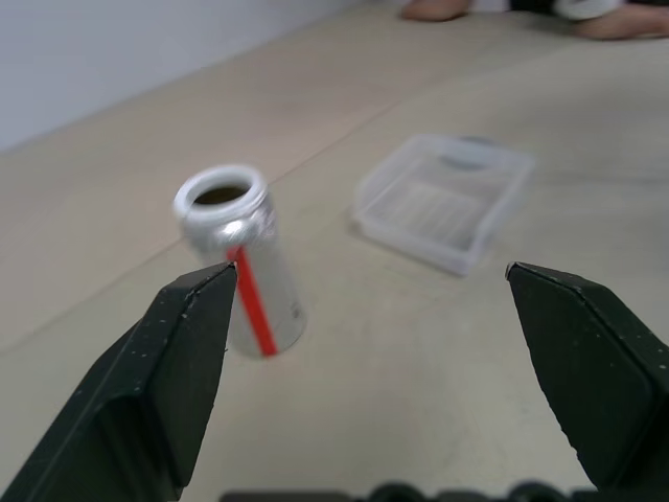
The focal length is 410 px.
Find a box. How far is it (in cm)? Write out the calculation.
Location: (444, 201)
Endpoints: (377, 167), (503, 220)
Apparent size = sqrt((503 - 377)^2 + (220 - 167)^2) = 137 px
True size ≈ 10.7 cm
Depth = focal length * true size / apparent size = 410 * 10.7 / 137 = 32.0 cm
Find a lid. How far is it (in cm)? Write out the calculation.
Location: (465, 159)
Endpoints: (375, 167), (505, 221)
Apparent size = sqrt((505 - 375)^2 + (221 - 167)^2) = 141 px
True size ≈ 11.0 cm
Depth = focal length * true size / apparent size = 410 * 11.0 / 141 = 32.0 cm
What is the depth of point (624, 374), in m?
0.063
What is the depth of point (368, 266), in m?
0.284
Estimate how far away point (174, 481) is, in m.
0.068
